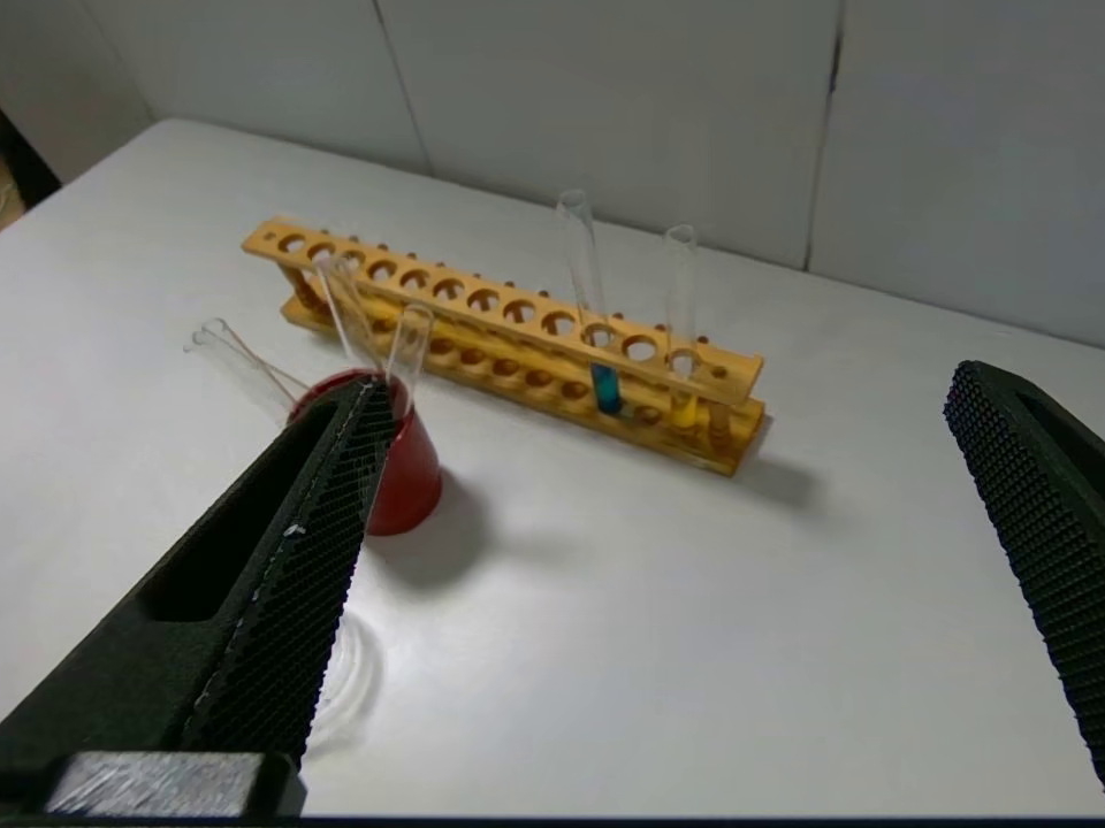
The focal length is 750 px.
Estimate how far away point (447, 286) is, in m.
0.532
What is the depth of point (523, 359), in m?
0.576
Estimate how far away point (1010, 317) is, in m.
0.573
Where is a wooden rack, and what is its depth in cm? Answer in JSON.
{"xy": [521, 372], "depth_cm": 57.1}
